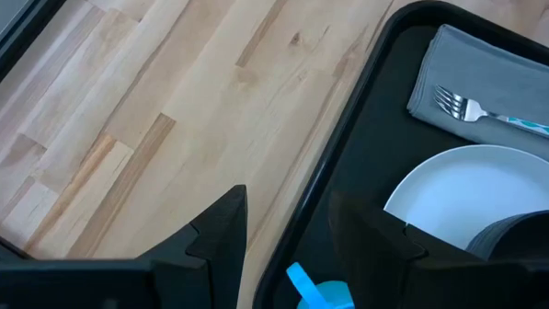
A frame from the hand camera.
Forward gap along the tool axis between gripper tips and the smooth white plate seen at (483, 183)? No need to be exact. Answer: Looks like 0.21 metres.
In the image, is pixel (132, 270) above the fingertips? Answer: No.
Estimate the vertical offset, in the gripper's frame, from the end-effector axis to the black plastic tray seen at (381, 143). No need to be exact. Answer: It's 0.06 metres down.
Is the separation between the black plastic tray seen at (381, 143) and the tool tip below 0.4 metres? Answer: yes
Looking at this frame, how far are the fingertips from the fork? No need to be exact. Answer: About 0.34 metres.
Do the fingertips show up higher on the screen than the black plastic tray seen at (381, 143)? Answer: No.
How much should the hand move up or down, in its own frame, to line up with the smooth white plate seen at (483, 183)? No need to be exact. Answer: Move 0.10 metres down.
